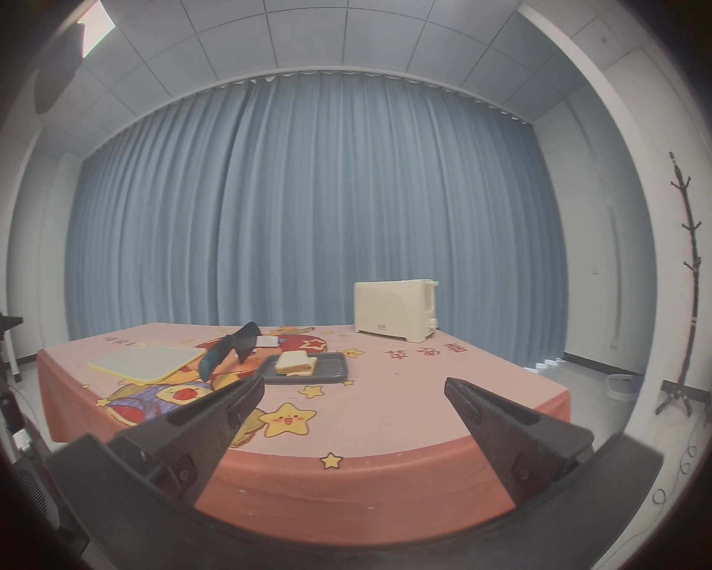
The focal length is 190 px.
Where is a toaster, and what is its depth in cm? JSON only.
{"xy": [392, 307], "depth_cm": 50.3}
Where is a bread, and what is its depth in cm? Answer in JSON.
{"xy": [294, 362], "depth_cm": 29.3}
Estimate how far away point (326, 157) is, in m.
1.169
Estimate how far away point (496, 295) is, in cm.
127.4
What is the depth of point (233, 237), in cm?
112.1
